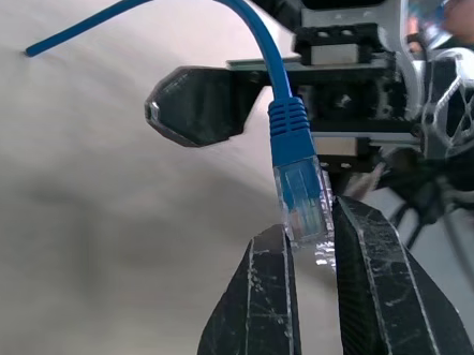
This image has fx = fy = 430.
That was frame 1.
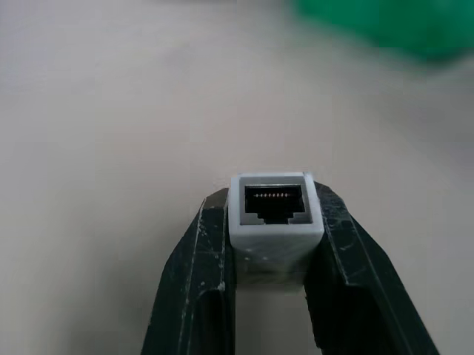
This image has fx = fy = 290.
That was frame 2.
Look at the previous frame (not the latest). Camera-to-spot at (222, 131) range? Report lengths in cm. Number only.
19.1
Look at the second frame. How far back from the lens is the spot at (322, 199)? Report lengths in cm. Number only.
7.8
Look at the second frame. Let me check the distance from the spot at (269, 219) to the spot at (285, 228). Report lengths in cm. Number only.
0.8
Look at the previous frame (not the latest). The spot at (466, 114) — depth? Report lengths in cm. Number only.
23.1
